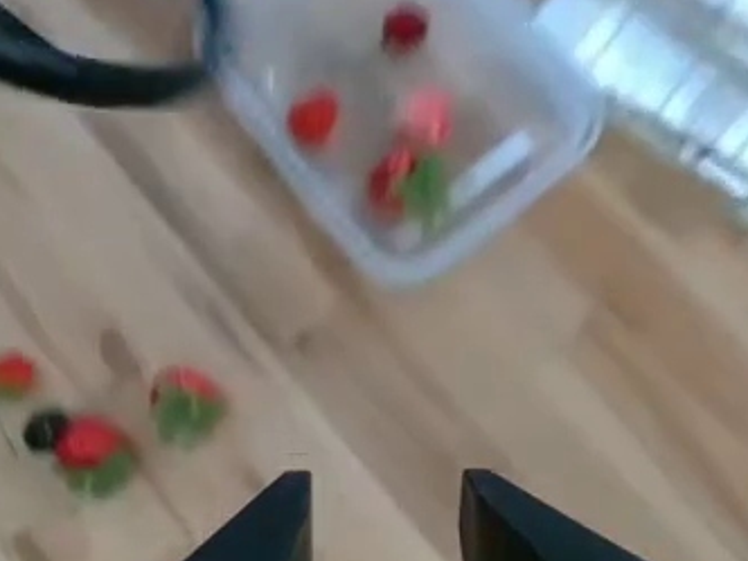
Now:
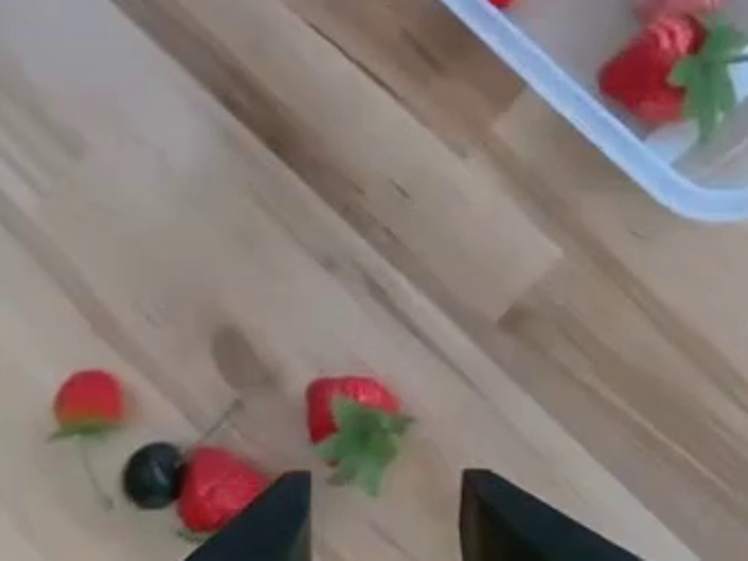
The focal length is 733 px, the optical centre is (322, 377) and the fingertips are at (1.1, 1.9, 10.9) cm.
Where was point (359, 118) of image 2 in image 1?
[220, 200]
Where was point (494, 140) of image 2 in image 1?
[303, 221]
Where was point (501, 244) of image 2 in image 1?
[297, 289]
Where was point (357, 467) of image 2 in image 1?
[177, 432]
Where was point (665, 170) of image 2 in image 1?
[370, 244]
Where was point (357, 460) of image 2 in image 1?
[179, 427]
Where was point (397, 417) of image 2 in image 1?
[216, 399]
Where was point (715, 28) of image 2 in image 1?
[433, 159]
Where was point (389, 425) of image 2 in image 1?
[209, 404]
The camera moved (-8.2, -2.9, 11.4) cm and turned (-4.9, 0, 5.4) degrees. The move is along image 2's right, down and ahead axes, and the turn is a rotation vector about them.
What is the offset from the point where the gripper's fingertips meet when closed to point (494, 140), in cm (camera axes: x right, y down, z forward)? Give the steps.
Same point in image 1: (303, 221)
Lens distortion: small
Corrected for the turn = (303, 221) rotated by (4.9, 0, -5.4) degrees = (285, 157)
Shift in x = 285 - 494 = -209 px
Pixels from centre = 285 - 322 = -37 px
Depth = (focal length * move right - pixels from centre * move ahead) / shift = (733 * (-8.2) - (-37) * 11.4) / (-209) = (-6010.6 - (-421.8)) / (-209) = -5588.8 / (-209) = 26.7 cm
Right of the camera = (x - centre x) * depth / focal length = (494 - 322) * 26.7 / 733 = 6.3 cm
Down from the camera = (y - centre y) * depth / focal length = (140 - 377) * 26.7 / 733 = -8.6 cm
From the fingertips = (right, down, depth) - fingertips = (6.3, -8.6, 26.7) - (1.1, 1.9, 10.9) = (5.2, -10.5, 15.8) cm
If I closed now, would that point be between the fingertips? no
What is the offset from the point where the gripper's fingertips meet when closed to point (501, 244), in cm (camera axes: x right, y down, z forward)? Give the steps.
Same point in image 1: (297, 289)
Lens distortion: small
Corrected for the turn = (297, 289) rotated by (4.9, 0, -5.4) degrees = (285, 227)
Shift in x = 285 - 501 = -216 px
Pixels from centre = 285 - 322 = -37 px
Depth = (focal length * move right - pixels from centre * move ahead) / shift = (733 * (-8.2) - (-37) * 11.4) / (-216) = (-6010.6 - (-421.8)) / (-216) = -5588.8 / (-216) = 25.9 cm
Right of the camera = (x - centre x) * depth / focal length = (501 - 322) * 25.9 / 733 = 6.3 cm
Down from the camera = (y - centre y) * depth / focal length = (244 - 377) * 25.9 / 733 = -4.7 cm
From the fingertips = (right, down, depth) - fingertips = (6.3, -4.7, 25.9) - (1.1, 1.9, 10.9) = (5.2, -6.6, 15.0) cm
If I closed now, would that point be between the fingertips? no
